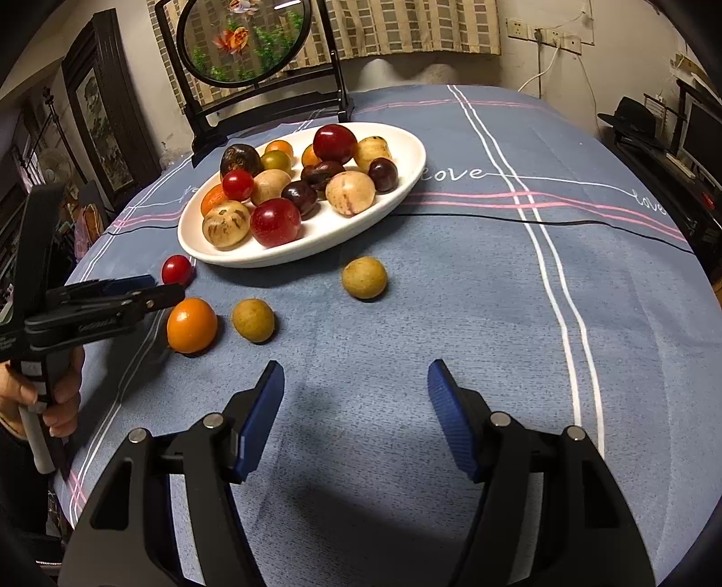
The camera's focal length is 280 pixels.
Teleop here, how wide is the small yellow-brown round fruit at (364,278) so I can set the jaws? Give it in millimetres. 27 millimetres
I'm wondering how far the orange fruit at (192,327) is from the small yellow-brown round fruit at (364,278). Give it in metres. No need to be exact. 0.11 metres
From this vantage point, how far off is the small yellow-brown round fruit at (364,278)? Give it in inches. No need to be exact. 6 inches
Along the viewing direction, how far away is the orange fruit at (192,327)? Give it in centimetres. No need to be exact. 15 centimetres
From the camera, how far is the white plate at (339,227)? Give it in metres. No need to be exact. 0.17 metres
